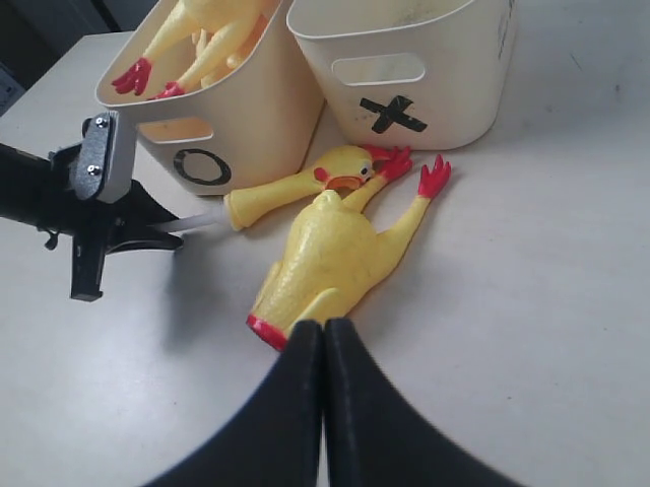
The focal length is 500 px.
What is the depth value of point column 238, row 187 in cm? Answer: 51.9 cm.
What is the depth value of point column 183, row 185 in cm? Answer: 54.4 cm.
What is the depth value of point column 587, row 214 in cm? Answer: 38.6 cm.
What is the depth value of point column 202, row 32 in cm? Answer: 49.3 cm.
